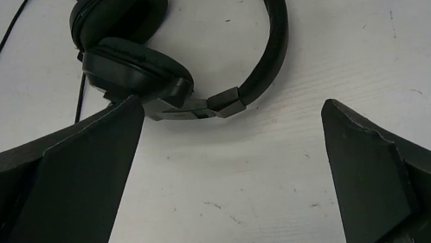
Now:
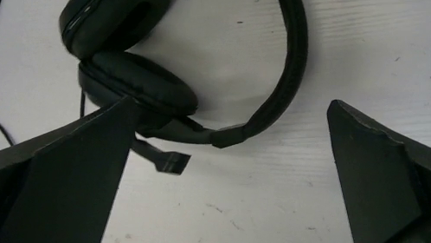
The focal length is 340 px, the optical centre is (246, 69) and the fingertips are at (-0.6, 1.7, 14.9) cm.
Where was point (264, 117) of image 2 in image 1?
[256, 79]
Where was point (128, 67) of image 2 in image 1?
[132, 44]
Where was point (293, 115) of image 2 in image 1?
[283, 91]
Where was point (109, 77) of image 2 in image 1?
[114, 51]
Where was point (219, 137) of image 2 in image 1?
[215, 101]
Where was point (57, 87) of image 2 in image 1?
[52, 108]
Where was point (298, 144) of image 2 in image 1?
[290, 118]
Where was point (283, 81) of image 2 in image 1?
[270, 43]
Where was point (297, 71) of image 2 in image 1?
[282, 30]
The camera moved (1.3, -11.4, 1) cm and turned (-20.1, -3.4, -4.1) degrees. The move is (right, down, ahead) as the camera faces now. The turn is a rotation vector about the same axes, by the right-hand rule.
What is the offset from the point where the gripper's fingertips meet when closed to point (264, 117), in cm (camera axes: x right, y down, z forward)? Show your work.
In image 1: (256, 79)
Lens distortion: small
With the camera's turn undone = (256, 79) rotated by (20.1, 3.4, 4.1) degrees = (281, -43)
Disparity in y = -43 - 117 = -160 px
Pixels from centre = -43 - 69 = -112 px
Depth = (focal length * move down - pixels from centre * move ahead) / disparity = (340 * (-11.4) - (-112) * 1) / (-160) = (-3876 - (-112)) / (-160) = -3764 / (-160) = 23.5 cm
Right of the camera = (x - centre x) * depth / focal length = (264 - 246) * 23.5 / 340 = 1.2 cm
Down from the camera = (y - centre y) * depth / focal length = (117 - 69) * 23.5 / 340 = 3.3 cm
Offset = (right, down, depth) - fingertips = (1.2, 3.3, 23.5) - (-0.6, 1.7, 14.9) = (1.8, 1.6, 8.6) cm
Between the fingers? no
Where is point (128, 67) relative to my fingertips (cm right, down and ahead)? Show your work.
In image 1: (132, 44)
Lens distortion: small
With the camera's turn undone = (132, 44) rotated by (20.1, 3.4, 4.1) degrees = (151, -91)
Disparity in y = -91 - 67 = -158 px
Pixels from centre = -91 - 69 = -160 px
Depth = (focal length * move down - pixels from centre * move ahead) / disparity = (340 * (-11.4) - (-160) * 1) / (-158) = (-3876 - (-160)) / (-158) = -3716 / (-158) = 23.5 cm
Right of the camera = (x - centre x) * depth / focal length = (128 - 246) * 23.5 / 340 = -8.2 cm
Down from the camera = (y - centre y) * depth / focal length = (67 - 69) * 23.5 / 340 = -0.1 cm
Offset = (right, down, depth) - fingertips = (-8.2, -0.1, 23.5) - (-0.6, 1.7, 14.9) = (-7.6, -1.8, 8.6) cm
Between the fingers? no
